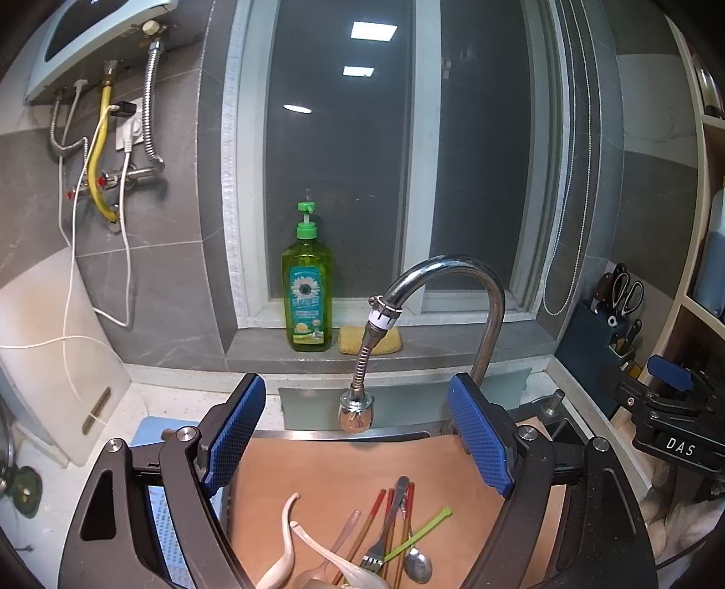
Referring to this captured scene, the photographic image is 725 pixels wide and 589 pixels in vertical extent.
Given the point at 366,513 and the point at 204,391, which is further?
the point at 204,391

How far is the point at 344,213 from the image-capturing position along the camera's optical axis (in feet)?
1.82

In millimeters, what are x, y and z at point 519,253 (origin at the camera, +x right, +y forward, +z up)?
(429, 675, 114)

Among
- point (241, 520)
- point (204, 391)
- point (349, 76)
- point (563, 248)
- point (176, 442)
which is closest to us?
point (176, 442)

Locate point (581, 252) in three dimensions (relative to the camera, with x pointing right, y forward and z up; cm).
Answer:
(53.0, 52.1, 10.5)

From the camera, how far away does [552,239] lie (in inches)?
23.86

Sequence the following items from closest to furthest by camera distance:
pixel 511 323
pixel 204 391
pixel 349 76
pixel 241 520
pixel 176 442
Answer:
pixel 176 442 < pixel 241 520 < pixel 349 76 < pixel 204 391 < pixel 511 323

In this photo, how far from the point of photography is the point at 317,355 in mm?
547

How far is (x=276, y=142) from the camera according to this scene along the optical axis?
0.47 metres

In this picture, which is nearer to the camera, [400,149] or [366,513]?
[366,513]

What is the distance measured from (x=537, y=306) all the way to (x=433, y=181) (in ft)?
1.54

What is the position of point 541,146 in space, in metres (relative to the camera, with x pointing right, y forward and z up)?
(0.470, 0.548, 0.389)

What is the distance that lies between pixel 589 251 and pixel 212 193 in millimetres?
824

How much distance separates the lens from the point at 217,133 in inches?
16.34

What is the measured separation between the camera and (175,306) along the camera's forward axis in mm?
449

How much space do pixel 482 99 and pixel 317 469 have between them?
2.602 feet

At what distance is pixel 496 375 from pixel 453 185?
1.316 ft

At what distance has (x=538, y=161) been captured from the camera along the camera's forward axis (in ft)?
1.85

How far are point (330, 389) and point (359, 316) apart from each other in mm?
230

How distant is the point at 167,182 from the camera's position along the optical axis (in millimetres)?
353

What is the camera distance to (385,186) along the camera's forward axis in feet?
1.77

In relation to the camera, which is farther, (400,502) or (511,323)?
(511,323)

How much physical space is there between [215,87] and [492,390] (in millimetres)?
782
